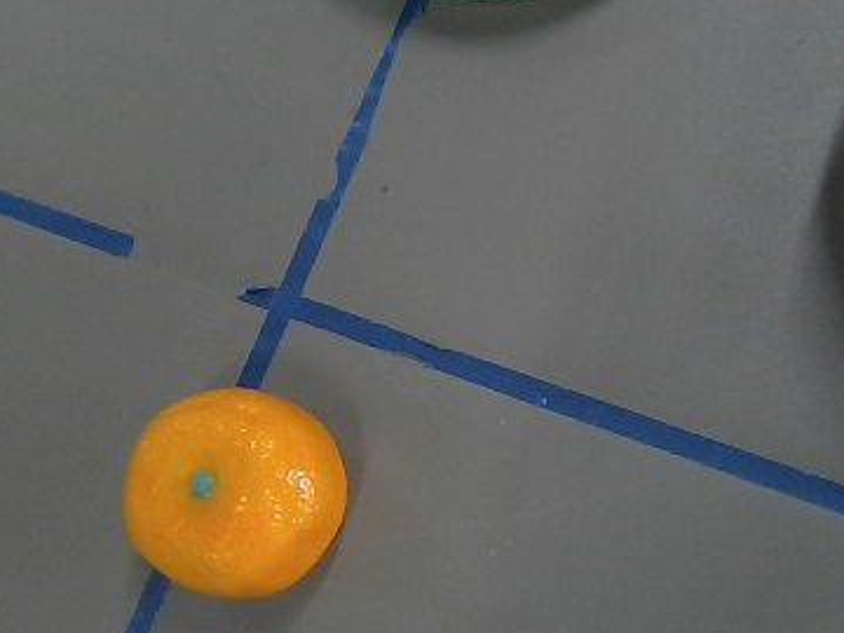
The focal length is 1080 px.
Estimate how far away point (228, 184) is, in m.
0.445
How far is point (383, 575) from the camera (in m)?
0.401
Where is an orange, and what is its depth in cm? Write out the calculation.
Pixel: (233, 507)
Opposite edges: (125, 492), (345, 492)
Apparent size = 345 - 125 = 220 px
Actual size ≈ 7.3 cm
Distance = focal length · actual size / apparent size = 1080 · 7.3 / 220 = 35.8 cm
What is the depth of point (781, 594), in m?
0.379
